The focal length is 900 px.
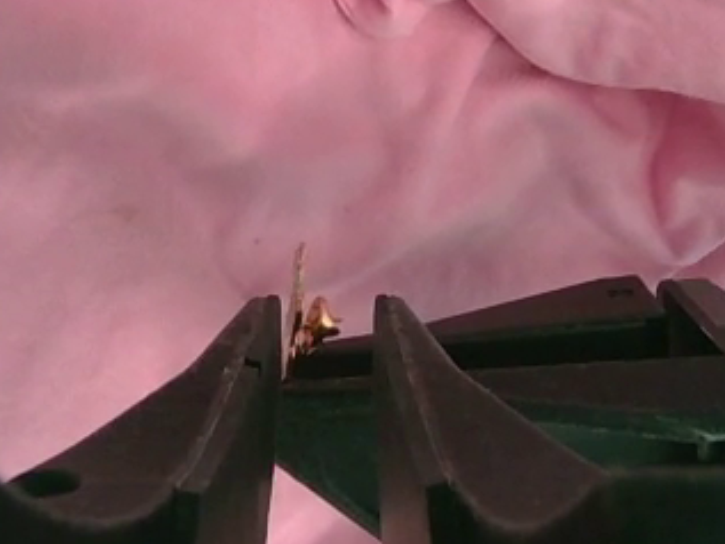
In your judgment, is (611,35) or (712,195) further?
(712,195)

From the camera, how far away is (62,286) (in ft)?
0.65

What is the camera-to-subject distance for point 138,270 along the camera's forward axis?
0.683 feet

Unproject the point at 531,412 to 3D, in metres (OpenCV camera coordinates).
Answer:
(0.026, 0.021, 0.140)

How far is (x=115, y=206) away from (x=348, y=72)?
6.8 cm

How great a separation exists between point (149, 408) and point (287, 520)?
6.93 inches

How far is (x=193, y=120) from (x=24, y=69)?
40mm

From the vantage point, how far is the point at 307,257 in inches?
9.33

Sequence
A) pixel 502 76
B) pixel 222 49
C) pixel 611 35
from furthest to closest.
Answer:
pixel 502 76
pixel 611 35
pixel 222 49

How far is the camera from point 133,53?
0.19 m

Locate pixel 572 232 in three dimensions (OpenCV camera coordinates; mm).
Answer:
(68, -13, 292)

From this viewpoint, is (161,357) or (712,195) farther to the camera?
(712,195)

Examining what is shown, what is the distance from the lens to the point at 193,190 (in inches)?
8.26

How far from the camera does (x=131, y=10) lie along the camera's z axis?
0.19 m

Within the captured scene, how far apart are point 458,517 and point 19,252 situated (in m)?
0.15

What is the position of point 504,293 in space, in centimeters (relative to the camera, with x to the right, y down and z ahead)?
(4.4, 0.6, 28.6)

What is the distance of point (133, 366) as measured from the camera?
8.51 inches

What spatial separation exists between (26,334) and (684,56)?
16.8cm

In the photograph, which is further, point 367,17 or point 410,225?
point 410,225

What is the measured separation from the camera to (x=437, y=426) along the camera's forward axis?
0.302 feet

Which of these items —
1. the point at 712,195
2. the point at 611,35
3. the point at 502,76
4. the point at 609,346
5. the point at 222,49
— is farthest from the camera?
the point at 712,195

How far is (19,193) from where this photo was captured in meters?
0.18

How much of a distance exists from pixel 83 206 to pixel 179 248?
0.088ft
